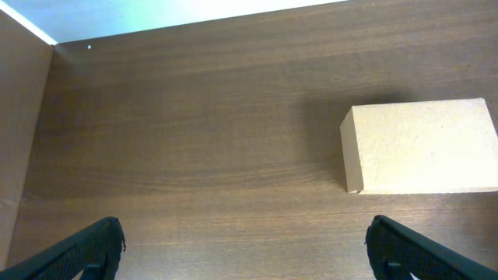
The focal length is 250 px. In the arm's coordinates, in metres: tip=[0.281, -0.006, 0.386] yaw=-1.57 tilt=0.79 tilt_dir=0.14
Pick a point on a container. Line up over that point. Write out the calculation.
Container: pixel (424, 148)
Going straight down, the gripper lands at: (278, 225)
Error right in the image: about 0.223 m
Error up in the image: about 0.111 m
Image right, in the arm's axes = (cos(yaw), sin(yaw)) = (cos(-1.57), sin(-1.57)) = (0.001, -1.000)
Image up, in the arm's axes = (-sin(yaw), cos(yaw)) = (1.000, 0.001)
Move = error right * image right + error up * image up = 0.223 * (0.001, -1.000) + 0.111 * (1.000, 0.001) = (0.111, -0.223) m
Goal = tip + move = (0.281, -0.006) + (0.111, -0.223) = (0.392, -0.229) m
Length of the move = sqrt(0.111^2 + (-0.223)^2) = 0.249 m
Already lined up (within 0.02 m)? 0.249 >= 0.02, so no
